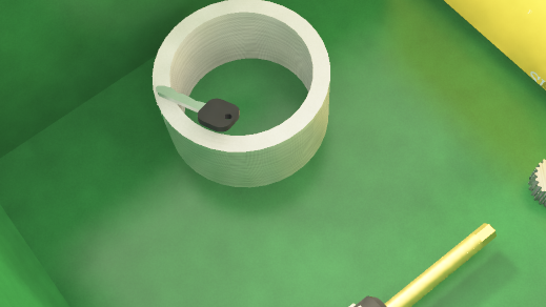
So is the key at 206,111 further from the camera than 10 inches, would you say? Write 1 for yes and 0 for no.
1
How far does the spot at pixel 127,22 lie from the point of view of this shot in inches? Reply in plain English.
Somewhere near 15.6 inches.
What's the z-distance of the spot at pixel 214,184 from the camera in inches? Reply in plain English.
Its depth is about 15.8 inches.
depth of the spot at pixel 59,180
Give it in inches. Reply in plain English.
The camera is 16.0 inches from the spot at pixel 59,180.
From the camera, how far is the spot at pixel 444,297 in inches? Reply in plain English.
Looks like 14.5 inches.
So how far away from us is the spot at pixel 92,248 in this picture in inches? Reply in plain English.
The spot at pixel 92,248 sits about 15.3 inches away.
